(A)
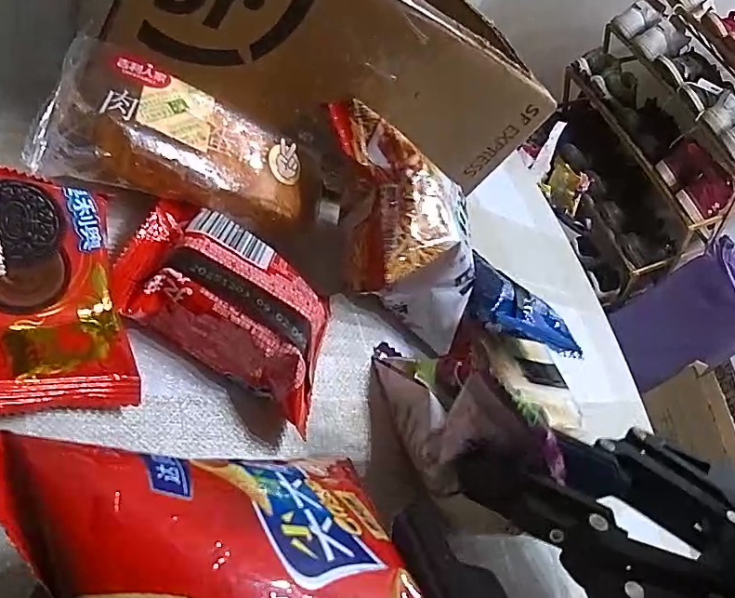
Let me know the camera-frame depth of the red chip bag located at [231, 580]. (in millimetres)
Approx. 71 mm
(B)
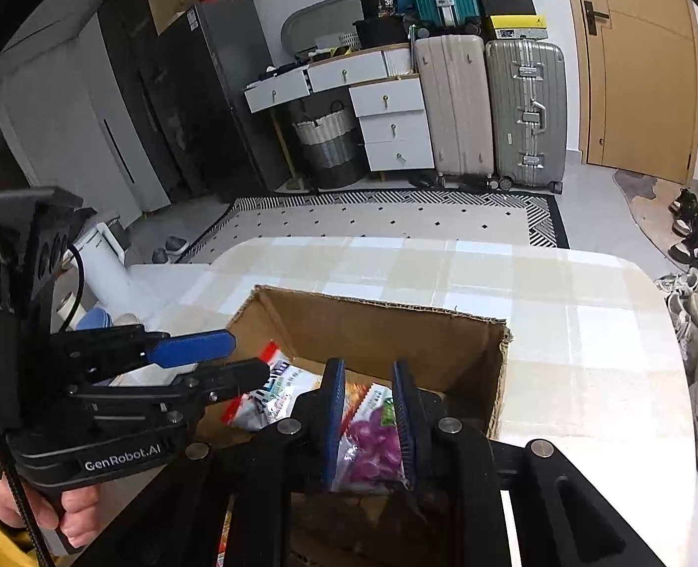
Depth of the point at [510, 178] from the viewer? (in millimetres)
Approx. 1252 mm
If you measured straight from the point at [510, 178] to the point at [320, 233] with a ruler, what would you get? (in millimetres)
Approx. 963 mm
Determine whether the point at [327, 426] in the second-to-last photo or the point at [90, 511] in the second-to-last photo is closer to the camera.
The point at [90, 511] in the second-to-last photo
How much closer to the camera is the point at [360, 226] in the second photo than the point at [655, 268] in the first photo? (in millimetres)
335 mm
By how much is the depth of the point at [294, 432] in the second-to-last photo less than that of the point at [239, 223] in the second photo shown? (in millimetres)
1592 mm
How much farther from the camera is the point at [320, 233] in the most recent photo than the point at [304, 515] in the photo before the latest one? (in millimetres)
1355 mm
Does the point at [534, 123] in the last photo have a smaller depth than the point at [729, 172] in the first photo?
Yes
